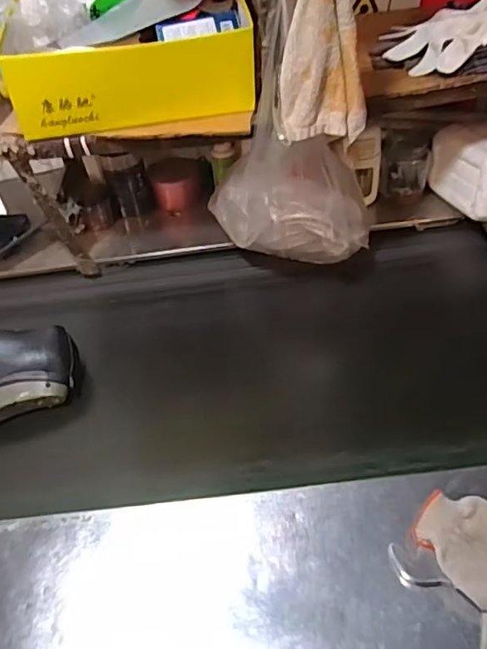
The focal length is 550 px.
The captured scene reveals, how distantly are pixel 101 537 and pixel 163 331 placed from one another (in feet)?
1.167

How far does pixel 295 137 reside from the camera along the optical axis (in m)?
0.686

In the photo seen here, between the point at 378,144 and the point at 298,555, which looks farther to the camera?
the point at 378,144

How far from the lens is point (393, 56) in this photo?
81.4 cm

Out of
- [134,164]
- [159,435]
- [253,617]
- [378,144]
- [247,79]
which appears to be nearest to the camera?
[253,617]

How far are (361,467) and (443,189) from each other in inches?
22.63

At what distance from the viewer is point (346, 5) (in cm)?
60.0

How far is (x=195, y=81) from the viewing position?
0.743 metres

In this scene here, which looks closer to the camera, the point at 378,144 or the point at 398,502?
the point at 398,502

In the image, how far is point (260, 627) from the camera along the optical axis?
55.6cm

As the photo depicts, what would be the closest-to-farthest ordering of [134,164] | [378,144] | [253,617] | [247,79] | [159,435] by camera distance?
[253,617], [247,79], [159,435], [378,144], [134,164]

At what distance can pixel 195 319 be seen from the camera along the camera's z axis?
0.901 meters

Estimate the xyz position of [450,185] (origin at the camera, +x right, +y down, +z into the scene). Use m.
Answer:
(0.371, -0.251, 0.986)

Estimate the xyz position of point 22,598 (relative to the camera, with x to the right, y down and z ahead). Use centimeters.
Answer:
(-22.4, 27.7, 57.6)

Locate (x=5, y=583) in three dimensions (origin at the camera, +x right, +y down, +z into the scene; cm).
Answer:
(-24.8, 26.8, 58.8)

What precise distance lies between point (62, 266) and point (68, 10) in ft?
1.407

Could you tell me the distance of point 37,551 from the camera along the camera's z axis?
23.87 inches

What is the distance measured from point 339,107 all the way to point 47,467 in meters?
0.632

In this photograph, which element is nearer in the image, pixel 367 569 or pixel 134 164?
pixel 367 569

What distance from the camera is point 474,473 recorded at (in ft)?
2.117

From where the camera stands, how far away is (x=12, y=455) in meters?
0.786

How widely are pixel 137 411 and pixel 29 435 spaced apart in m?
0.157

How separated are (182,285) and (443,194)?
1.660ft
